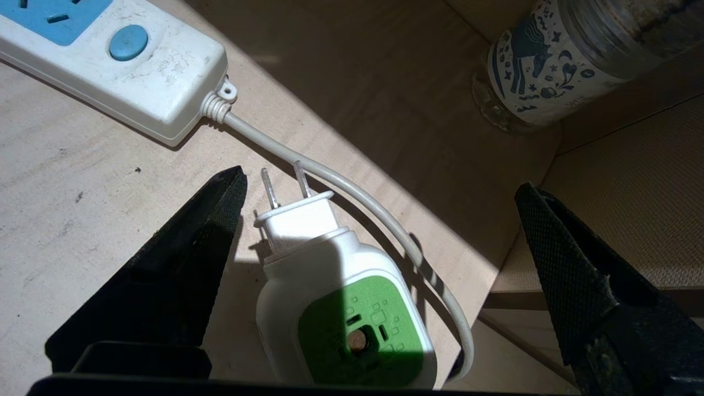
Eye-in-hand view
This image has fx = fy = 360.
Could you estimate how far the white power strip at (115, 61) is from the camera? A rough figure will do. Answer in a sentence.
Along the camera's viewing axis, the white power strip at (115, 61) is 0.16 meters out.
distance from camera to the spot at (430, 65)? A rough figure will do. Answer in a sentence.
The range from the camera to the spot at (430, 65) is 0.26 meters.
From the white power strip at (115, 61), how far is the spot at (430, 65)? A rough figure will do. Answer in a sentence.
The distance separating the white power strip at (115, 61) and the spot at (430, 65) is roughly 0.20 meters.
The spot at (282, 120) — depth? A rough figure will do. Answer in a sentence.
The estimated depth of the spot at (282, 120) from the camera is 0.21 meters.
From where this photo was taken, how far away is the spot at (603, 300)? A rough figure will do. Answer in a sentence.
The depth at the spot at (603, 300) is 0.08 meters.
I want the one farther from the camera, the spot at (29, 261) or the spot at (454, 201). Answer in a sentence.
In terms of distance to the camera, between the spot at (29, 261) and the spot at (454, 201) the larger belongs to the spot at (454, 201).
Can you measure the spot at (282, 120) to the spot at (454, 201)? A rough figure will do. Answer in a sentence.
The straight-line distance between the spot at (282, 120) and the spot at (454, 201) is 0.12 meters.
Let me know the depth of the spot at (243, 260). A rough figure will do. Answer in a sentence.
The spot at (243, 260) is at a depth of 0.18 meters.
